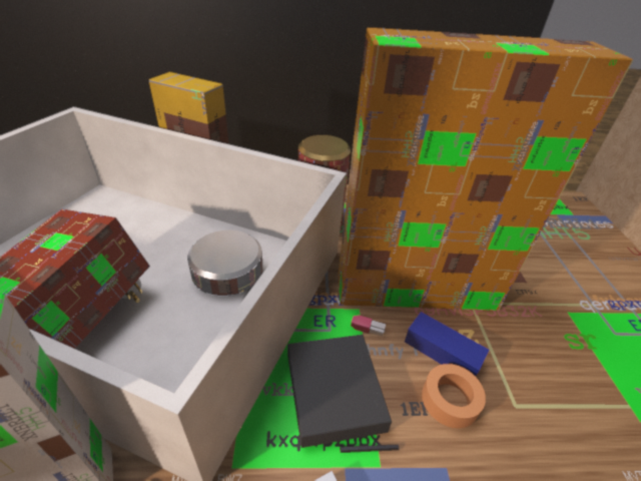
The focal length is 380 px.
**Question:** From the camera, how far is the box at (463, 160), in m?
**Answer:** 0.323

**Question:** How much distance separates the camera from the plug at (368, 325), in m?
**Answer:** 0.407

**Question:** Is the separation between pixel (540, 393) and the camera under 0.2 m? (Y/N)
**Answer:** N

